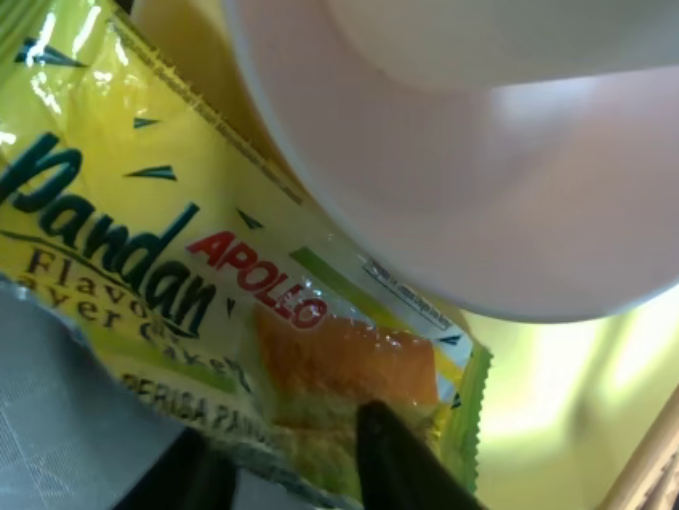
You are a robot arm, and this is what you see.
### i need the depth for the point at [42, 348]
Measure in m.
Roughly 0.105 meters.

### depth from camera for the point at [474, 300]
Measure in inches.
Roughly 3.3 inches.

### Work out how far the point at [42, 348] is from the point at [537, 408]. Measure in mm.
Roughly 128 millimeters.

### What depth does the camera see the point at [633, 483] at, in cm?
Roughly 13.8 centimeters.

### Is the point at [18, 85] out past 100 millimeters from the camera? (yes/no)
No.

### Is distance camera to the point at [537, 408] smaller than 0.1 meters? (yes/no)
No.

